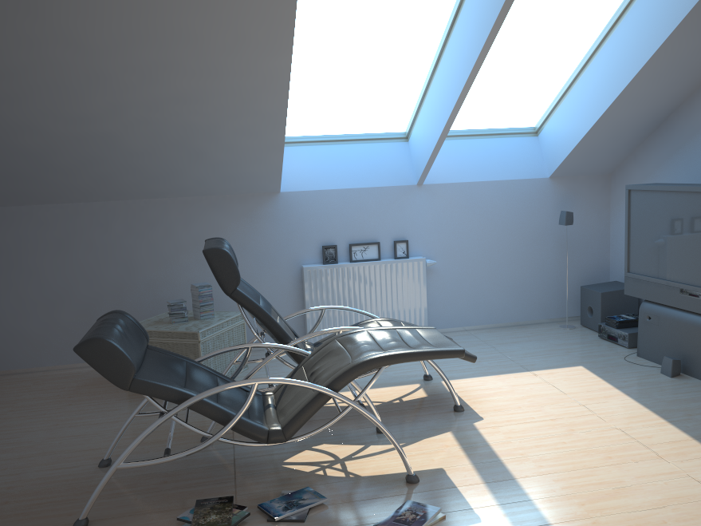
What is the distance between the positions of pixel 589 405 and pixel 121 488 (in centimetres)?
309

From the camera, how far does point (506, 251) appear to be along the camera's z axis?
7.15m

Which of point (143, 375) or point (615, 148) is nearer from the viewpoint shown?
point (143, 375)

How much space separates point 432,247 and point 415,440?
2926 mm

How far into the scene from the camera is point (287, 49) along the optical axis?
4711mm

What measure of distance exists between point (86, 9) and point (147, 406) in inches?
110

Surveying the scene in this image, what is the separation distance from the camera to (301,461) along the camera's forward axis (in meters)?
4.18

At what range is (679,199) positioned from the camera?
5.40 meters

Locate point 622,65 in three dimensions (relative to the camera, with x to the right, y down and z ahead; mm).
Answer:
(2201, -1600, 5704)

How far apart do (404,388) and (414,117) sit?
8.86 ft

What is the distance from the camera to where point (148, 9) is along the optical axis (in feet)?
13.8

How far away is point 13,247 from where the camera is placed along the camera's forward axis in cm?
633

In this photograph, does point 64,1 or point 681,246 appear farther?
point 681,246

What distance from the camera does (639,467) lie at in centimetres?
384

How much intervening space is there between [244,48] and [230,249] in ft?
4.34

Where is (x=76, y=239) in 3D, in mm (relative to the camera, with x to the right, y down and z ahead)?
(-2457, -213, 6413)

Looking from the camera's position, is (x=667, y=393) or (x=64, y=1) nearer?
(x=64, y=1)

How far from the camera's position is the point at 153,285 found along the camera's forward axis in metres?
6.58

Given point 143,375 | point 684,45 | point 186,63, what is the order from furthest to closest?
point 684,45, point 186,63, point 143,375

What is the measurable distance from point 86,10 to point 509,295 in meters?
4.74

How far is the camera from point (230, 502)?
3.59 meters

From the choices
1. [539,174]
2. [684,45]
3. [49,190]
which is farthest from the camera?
[539,174]

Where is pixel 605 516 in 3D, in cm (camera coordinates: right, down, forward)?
(123, 122, 335)
